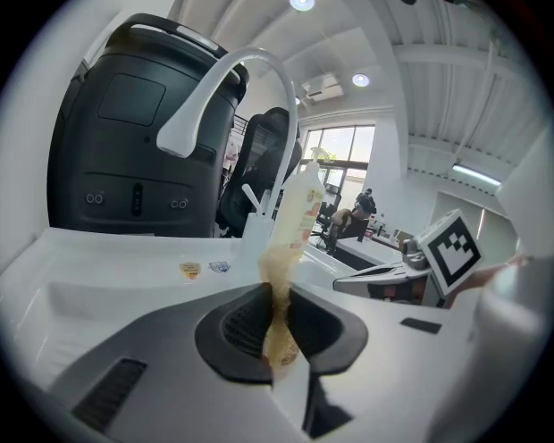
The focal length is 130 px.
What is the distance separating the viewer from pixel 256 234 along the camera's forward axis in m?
0.263

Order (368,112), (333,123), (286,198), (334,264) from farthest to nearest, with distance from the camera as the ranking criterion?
(333,123) > (368,112) > (334,264) > (286,198)

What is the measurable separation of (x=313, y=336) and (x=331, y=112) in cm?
652.4

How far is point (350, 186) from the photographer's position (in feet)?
15.211

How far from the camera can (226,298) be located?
7.0 centimetres

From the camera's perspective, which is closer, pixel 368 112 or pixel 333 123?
pixel 368 112

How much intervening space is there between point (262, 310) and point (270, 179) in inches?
30.91

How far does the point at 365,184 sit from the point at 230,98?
4.887 meters

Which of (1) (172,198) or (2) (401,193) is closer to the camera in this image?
(1) (172,198)

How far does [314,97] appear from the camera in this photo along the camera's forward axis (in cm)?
437.9

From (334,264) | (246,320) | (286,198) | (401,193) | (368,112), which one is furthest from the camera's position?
(368,112)

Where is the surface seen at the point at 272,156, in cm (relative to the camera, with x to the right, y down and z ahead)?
(-2.4, -37.9, 74.0)

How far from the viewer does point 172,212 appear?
338 mm

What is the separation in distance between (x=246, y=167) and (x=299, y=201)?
490 millimetres

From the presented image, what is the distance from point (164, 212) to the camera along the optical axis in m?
0.318

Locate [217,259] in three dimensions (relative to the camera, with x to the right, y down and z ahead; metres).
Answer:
(-0.124, 0.080, 0.264)

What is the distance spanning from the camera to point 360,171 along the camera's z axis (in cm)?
433.6

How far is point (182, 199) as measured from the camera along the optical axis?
0.351m

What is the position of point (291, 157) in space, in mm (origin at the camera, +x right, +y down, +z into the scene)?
(99, -431, 852)

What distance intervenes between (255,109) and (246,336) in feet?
22.395

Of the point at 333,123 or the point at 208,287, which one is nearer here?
the point at 208,287

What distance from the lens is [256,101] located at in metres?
4.578

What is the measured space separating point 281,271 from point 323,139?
272.29 inches
